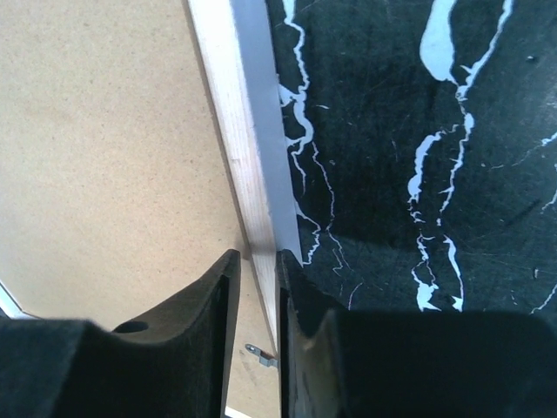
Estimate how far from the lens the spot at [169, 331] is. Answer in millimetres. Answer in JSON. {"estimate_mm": 67}
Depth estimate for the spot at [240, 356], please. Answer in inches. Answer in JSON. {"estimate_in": 8.6}
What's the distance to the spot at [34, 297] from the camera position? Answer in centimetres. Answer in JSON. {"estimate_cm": 32.8}
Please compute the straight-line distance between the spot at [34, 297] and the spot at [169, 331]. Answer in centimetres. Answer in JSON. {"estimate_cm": 33.1}
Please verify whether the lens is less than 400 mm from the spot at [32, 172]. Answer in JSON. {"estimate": true}
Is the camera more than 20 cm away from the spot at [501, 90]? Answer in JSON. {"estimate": false}
